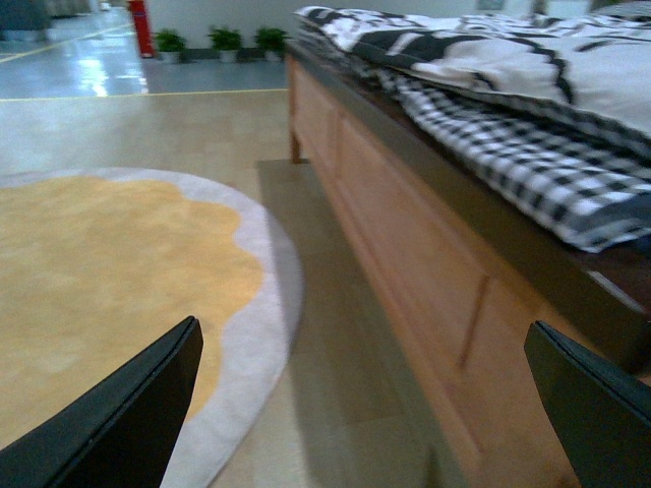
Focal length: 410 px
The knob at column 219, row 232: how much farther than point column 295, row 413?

no knob in this image

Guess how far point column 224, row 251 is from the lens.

0.975 m

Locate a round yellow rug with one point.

column 101, row 273

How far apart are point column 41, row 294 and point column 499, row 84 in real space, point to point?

0.938 m

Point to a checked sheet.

column 509, row 153

